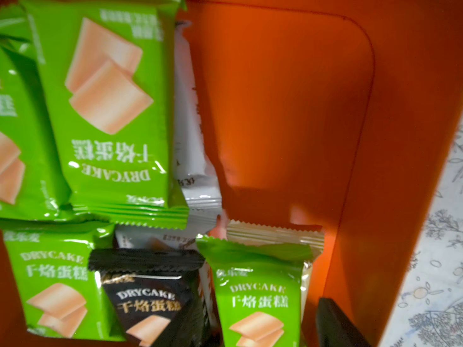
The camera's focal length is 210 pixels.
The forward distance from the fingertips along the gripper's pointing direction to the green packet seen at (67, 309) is 1 cm.
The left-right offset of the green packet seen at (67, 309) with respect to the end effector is 10 cm to the left.
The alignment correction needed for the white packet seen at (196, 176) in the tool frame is 3 cm to the left and 5 cm up.
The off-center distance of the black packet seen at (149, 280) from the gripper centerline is 5 cm to the left.
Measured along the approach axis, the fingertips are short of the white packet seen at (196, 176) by 3 cm.
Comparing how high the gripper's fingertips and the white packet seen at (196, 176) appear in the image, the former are lower.
